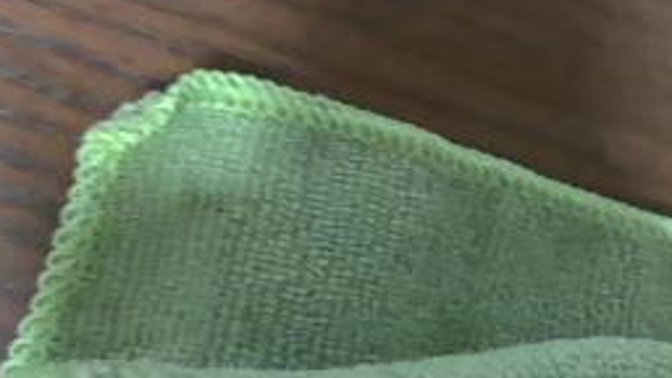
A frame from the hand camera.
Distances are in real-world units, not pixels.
The direct distance between point 80,282 and point 122,17 works out to 4 centimeters.
Point 410,14 sits 14 centimeters from the camera.
The scene depth at point 122,17 is 13 centimeters.
The z-distance from the camera to point 80,282 is 12 centimeters.
The estimated distance from point 410,14 to point 135,153 is 5 centimeters.
The image puts point 1,171 at a depth of 12 centimeters.
